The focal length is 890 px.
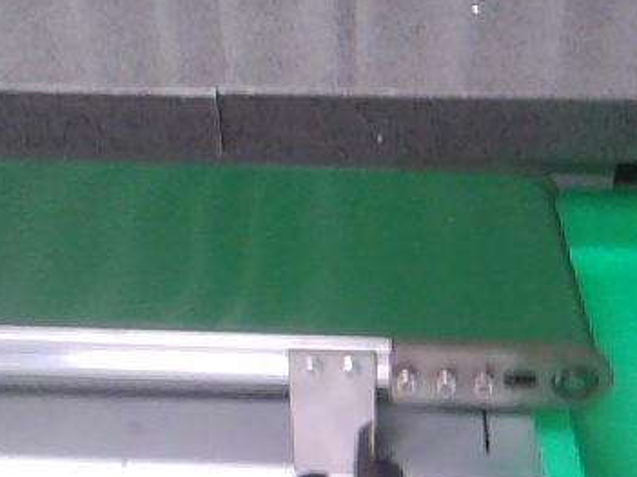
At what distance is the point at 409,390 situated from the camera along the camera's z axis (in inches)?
13.05

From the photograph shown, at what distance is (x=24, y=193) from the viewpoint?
0.442 metres

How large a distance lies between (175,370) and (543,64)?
301 millimetres

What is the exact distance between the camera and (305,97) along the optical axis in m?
0.496

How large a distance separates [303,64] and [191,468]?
0.262 meters

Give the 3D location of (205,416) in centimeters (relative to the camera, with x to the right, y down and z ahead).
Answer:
(-5.1, 8.0, 40.0)

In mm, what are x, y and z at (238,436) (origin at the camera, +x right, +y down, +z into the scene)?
(-35, 87, 388)

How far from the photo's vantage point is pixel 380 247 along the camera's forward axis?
1.285 ft

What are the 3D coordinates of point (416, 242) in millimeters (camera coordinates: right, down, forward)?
(43, 2, 396)

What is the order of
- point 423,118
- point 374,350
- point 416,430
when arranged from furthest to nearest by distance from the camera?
point 423,118 > point 416,430 > point 374,350

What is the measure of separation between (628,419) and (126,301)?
0.223 metres

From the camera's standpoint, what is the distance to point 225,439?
15.24 inches

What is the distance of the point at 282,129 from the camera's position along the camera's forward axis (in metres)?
0.507

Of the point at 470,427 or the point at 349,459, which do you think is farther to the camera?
the point at 470,427

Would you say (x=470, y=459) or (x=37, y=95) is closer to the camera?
(x=470, y=459)

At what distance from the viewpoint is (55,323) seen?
349 millimetres

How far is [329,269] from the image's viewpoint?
0.378 m

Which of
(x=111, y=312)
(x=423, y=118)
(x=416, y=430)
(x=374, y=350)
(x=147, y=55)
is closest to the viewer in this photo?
(x=374, y=350)

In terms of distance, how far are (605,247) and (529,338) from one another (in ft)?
0.672

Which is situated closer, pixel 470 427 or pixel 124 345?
pixel 124 345

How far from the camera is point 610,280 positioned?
494 millimetres

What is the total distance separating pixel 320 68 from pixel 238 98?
5.8 cm

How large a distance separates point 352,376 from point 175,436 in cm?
9.9
